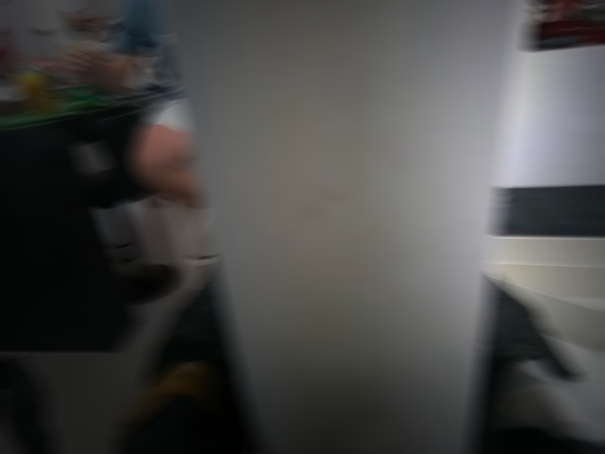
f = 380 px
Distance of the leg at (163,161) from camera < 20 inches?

no

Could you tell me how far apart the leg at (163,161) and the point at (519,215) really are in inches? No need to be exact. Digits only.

28

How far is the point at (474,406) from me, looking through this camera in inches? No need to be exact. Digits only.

2

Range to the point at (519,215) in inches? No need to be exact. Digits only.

19

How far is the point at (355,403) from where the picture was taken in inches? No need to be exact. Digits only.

2

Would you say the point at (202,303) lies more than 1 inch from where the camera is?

yes

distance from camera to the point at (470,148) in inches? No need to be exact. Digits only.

2

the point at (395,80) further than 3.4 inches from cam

no

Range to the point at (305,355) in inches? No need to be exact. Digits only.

2

